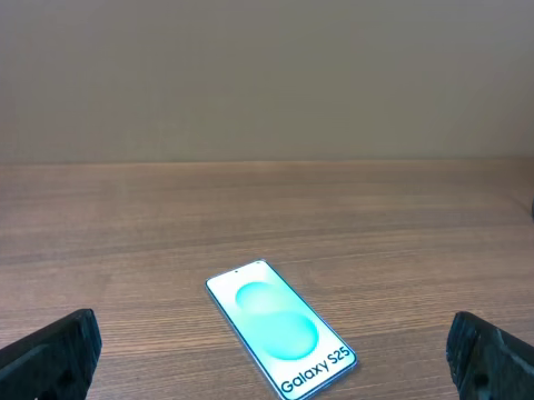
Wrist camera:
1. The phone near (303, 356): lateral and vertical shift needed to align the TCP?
Move 19 millimeters right and 160 millimeters down.
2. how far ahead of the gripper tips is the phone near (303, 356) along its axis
128 millimeters more.
